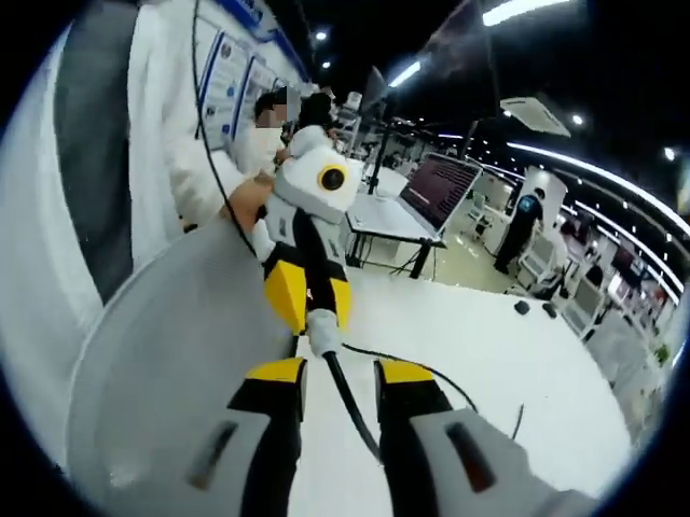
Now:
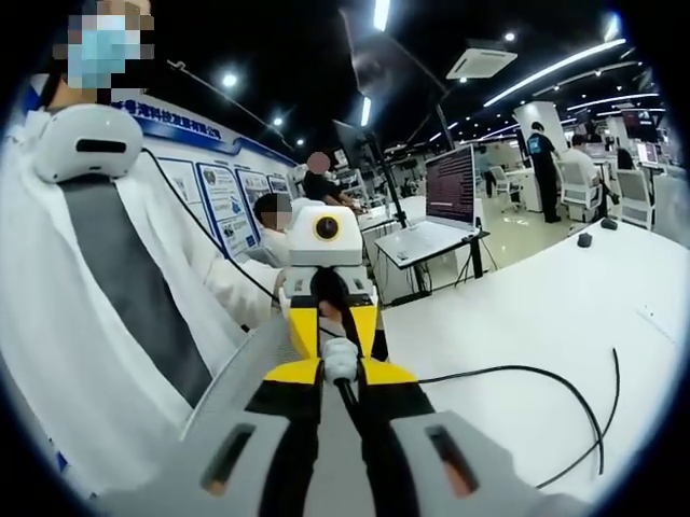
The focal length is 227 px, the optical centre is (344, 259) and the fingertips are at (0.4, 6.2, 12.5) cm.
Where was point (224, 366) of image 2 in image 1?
[150, 261]
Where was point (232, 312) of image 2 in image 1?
[177, 199]
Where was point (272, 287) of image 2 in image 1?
[230, 193]
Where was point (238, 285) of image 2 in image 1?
[197, 175]
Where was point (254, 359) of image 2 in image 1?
[183, 263]
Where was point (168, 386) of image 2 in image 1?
[85, 272]
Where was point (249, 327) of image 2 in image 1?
[188, 224]
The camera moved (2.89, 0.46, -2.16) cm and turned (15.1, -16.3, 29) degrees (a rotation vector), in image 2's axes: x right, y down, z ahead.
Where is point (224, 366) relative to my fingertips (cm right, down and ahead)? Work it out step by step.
Match in image 1: (150, 261)
Lens distortion: too large to triangulate
Depth by eye ≈ 19.7 cm
Right of the camera ≈ -12.7 cm
Down from the camera ≈ 11.4 cm
Offset = (right, down, depth) − fingertips = (-12.7, 11.4, 19.7) − (0.4, 6.2, 12.5) = (-13.1, 5.2, 7.2) cm
Would closing now pinch that exact spot? no
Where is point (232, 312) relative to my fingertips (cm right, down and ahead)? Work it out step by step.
Match in image 1: (177, 199)
Lens distortion: too large to triangulate
Depth by eye ≈ 30.4 cm
Right of the camera ≈ -16.8 cm
Down from the camera ≈ 8.0 cm
Offset = (right, down, depth) − fingertips = (-16.8, 8.0, 30.4) − (0.4, 6.2, 12.5) = (-17.2, 1.8, 17.9) cm
Would closing now pinch that exact spot? no
